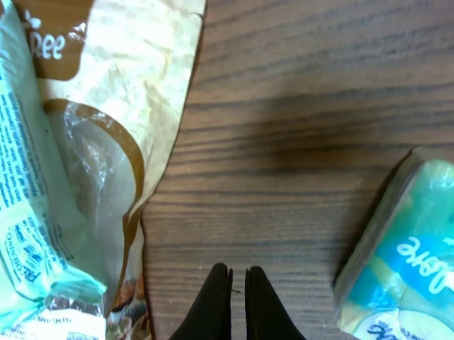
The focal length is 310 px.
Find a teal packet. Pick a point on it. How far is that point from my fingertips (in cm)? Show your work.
Where the fingertips would meet: at (246, 280), depth ≈ 9.5 cm
Teal packet: at (24, 255), depth ≈ 10.5 cm
Forward = object depth - fingertip depth = 10.5 - 9.5 = 1.0 cm
Right of the fingertips ≈ -7.7 cm
Down from the fingertips ≈ -0.5 cm
Straight-line distance = √(forward² + right² + down²) = √(1.0² + (-7.7)² + (-0.5)²) = 7.8 cm
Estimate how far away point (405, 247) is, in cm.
10.4
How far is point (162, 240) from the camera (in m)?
0.159
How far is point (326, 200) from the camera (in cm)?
13.4
